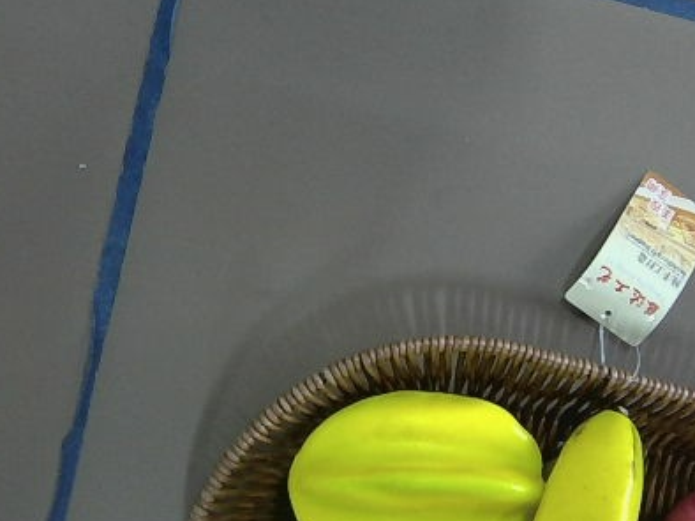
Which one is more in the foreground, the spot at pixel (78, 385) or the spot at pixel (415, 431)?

It looks like the spot at pixel (415, 431) is nearer.

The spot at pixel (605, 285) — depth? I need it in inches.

It's 14.4 inches away.

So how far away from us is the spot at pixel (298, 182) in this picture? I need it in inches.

14.5 inches, roughly.

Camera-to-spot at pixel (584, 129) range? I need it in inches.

The camera is 14.5 inches from the spot at pixel (584, 129).

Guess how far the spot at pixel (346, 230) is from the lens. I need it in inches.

Approximately 14.6 inches.

